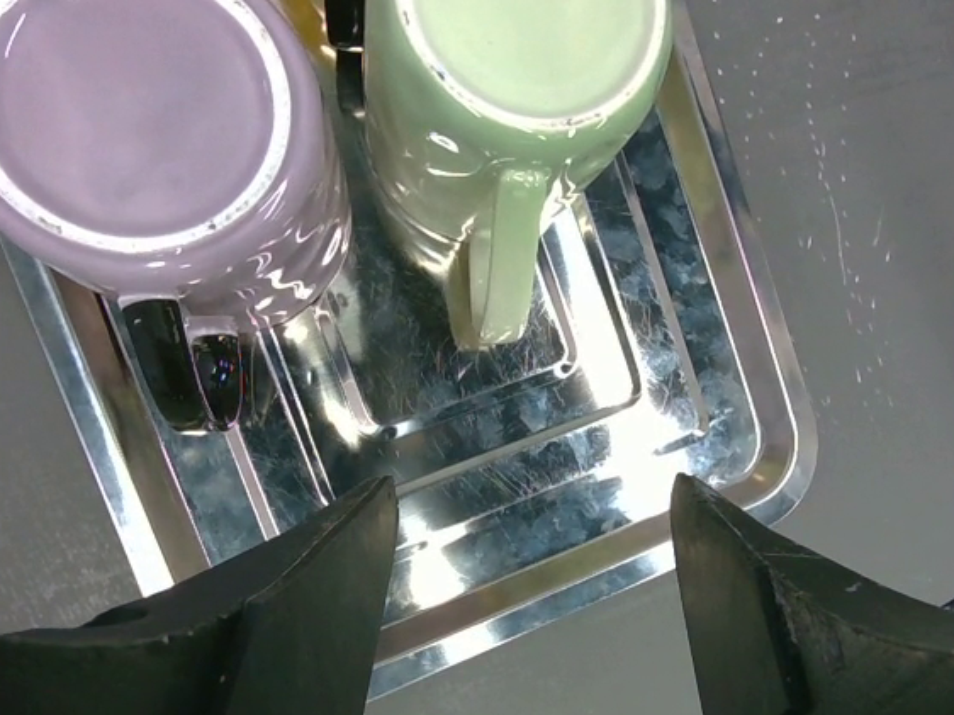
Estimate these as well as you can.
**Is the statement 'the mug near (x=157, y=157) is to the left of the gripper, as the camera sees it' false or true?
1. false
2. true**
2

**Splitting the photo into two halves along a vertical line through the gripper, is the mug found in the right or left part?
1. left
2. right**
1

